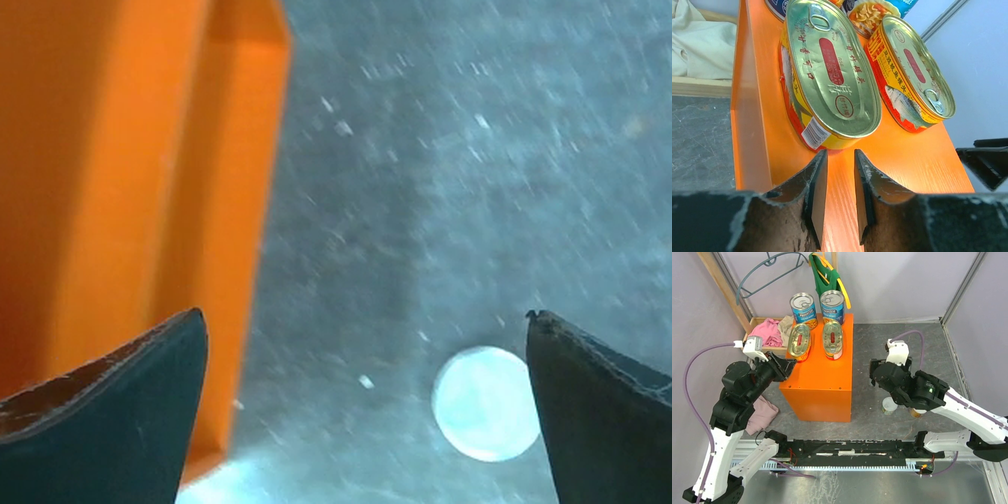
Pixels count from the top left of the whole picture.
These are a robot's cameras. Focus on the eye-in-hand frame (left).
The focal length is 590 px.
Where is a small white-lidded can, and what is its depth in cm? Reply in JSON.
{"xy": [485, 403], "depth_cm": 36.7}
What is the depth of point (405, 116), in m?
0.476
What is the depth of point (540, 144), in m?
0.466
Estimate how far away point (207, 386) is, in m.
0.424
